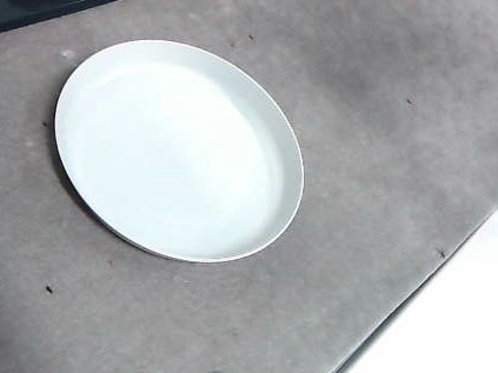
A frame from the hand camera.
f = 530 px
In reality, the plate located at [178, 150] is 18.7 centimeters wide.
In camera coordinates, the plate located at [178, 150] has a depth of 39.8 centimeters.
